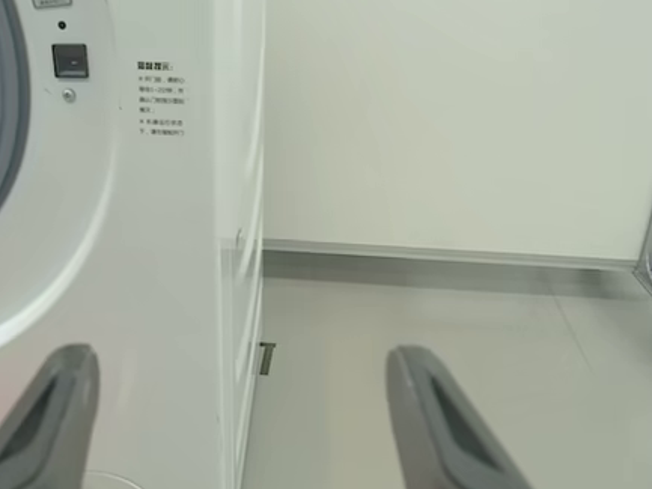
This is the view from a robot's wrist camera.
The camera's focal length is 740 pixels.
What's the camera depth reading for the spot at pixel (609,255) (centimetres)? Digits only.
Answer:
112.4
does the camera sit more than 50 cm from the spot at pixel (545,18)
Answer yes or no.
Answer:
yes
In terms of distance from the camera, by what margin does the spot at pixel (274,178) exceed the spot at pixel (185,252) (centimetres)? Digits only.
Answer:
61.0
